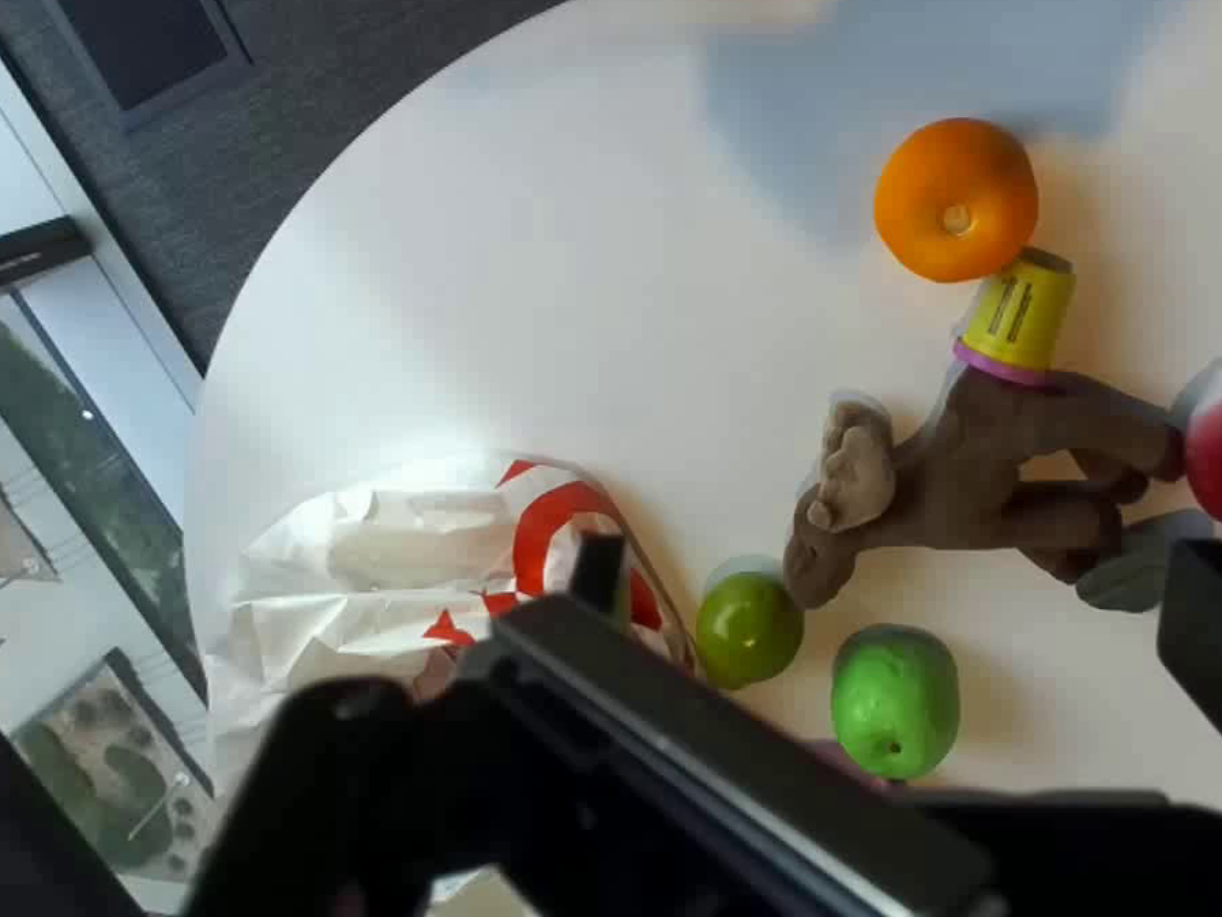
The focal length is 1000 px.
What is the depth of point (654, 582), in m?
0.634
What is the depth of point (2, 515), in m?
1.501
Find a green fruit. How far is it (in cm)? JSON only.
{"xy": [898, 690], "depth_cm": 57.5}
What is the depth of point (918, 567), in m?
0.603
